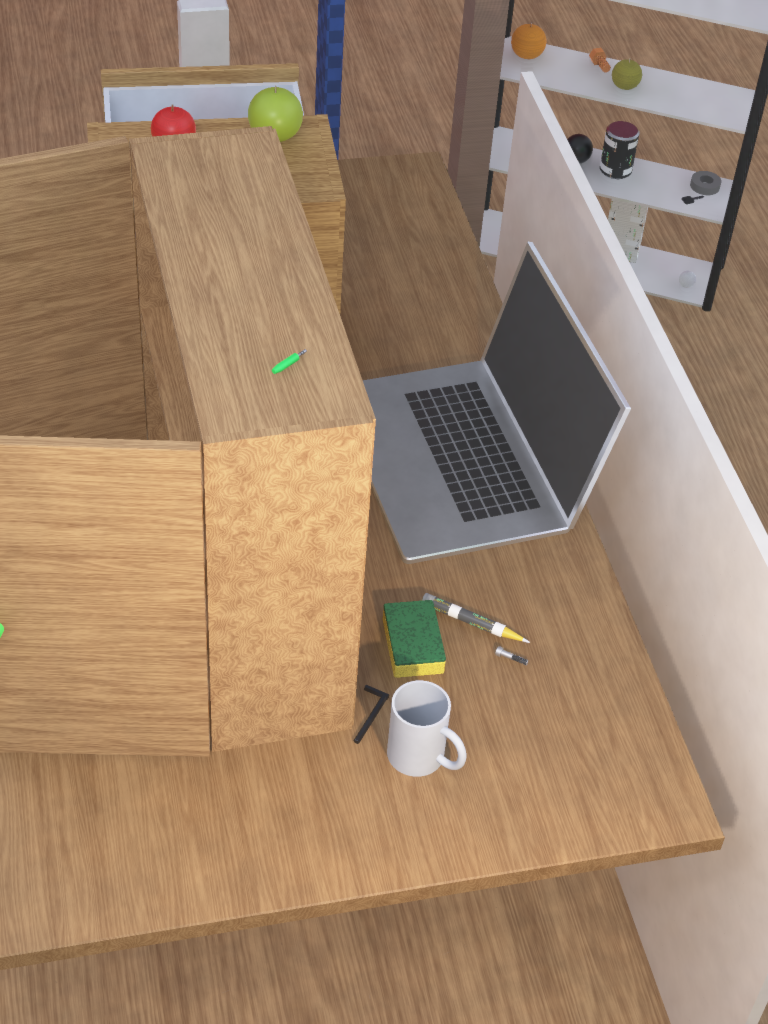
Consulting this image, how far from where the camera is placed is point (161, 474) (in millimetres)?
1679

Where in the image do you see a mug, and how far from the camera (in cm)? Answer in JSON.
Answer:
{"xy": [421, 742], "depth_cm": 197.4}

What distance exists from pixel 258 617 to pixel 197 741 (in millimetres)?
216

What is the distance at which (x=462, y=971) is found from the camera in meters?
2.724

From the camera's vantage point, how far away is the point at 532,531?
229.5 centimetres

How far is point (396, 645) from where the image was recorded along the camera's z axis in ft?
6.959

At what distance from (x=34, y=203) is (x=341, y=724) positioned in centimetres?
72.1

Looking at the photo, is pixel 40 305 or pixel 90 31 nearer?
pixel 40 305

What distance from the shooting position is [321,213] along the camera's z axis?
229.6cm

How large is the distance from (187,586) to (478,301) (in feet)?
3.287

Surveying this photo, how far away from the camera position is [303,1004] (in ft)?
8.757

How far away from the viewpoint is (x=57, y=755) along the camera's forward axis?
2015mm

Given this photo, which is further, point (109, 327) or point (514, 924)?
point (514, 924)

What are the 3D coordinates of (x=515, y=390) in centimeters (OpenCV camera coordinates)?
(18.8, -17.4, 243.3)

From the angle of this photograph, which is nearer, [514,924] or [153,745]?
[153,745]

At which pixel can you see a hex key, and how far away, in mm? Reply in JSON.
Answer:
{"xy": [373, 713], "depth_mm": 2075}

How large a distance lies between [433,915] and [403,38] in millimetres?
2707

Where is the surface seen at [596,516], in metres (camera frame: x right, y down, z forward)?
(0.342, 0.007, 2.742)

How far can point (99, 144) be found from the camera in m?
2.000
